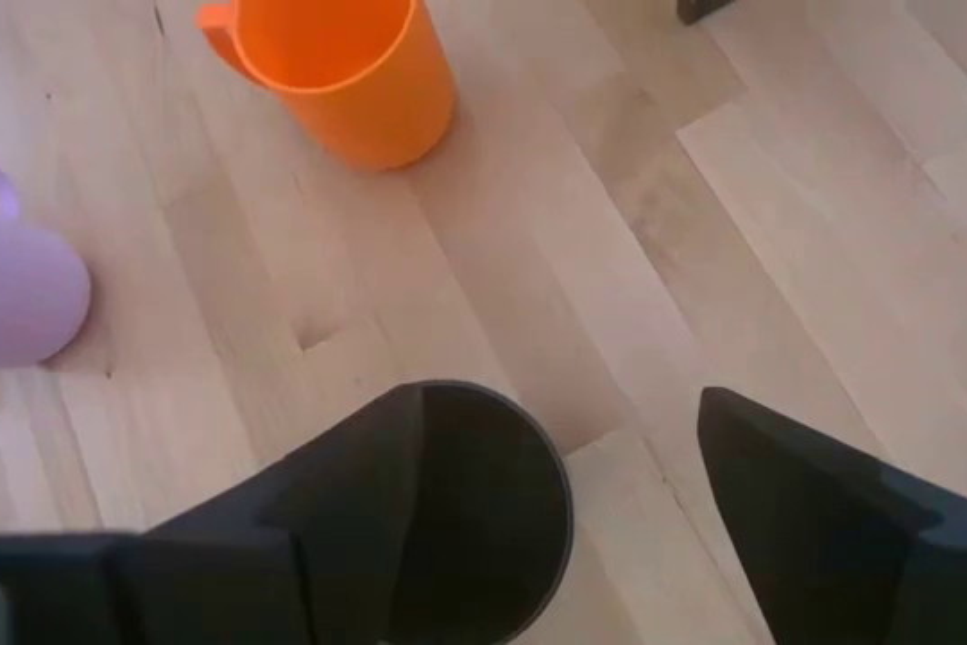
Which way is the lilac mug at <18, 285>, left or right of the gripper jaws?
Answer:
left
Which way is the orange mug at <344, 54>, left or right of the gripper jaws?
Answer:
left
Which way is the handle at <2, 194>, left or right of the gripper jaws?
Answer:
left
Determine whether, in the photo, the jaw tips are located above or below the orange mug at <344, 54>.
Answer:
below
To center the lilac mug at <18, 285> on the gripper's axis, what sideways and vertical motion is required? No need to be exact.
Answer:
left 26 cm, down 3 cm
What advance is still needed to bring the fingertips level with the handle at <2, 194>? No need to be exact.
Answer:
23 cm
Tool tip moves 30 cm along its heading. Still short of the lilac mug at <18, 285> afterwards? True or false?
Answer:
false
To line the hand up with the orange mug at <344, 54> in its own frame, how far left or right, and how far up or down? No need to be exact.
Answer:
left 10 cm, up 8 cm
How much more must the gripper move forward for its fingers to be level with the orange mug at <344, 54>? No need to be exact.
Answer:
24 cm
